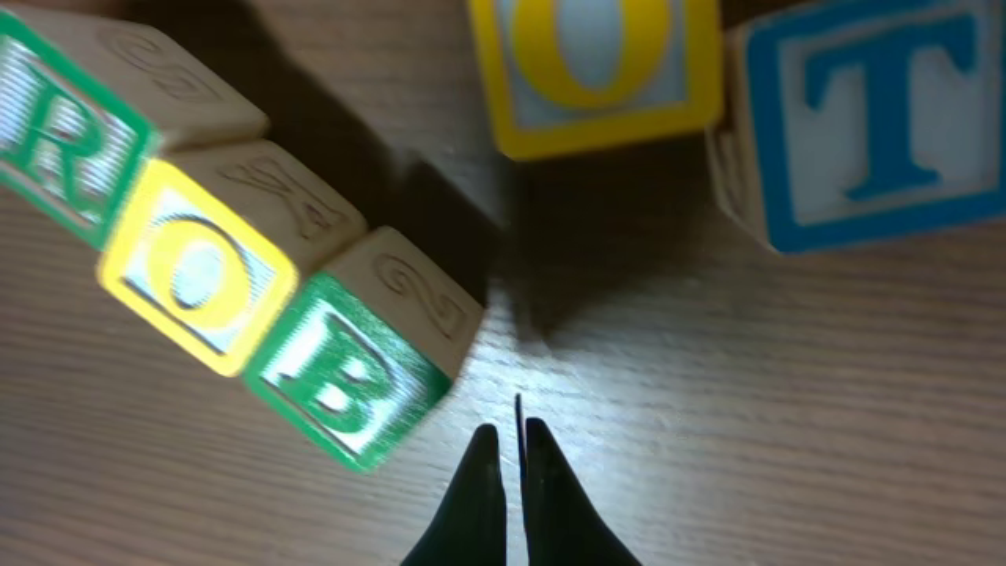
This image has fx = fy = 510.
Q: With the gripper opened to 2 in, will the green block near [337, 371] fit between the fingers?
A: yes
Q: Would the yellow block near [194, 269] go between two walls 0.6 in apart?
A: no
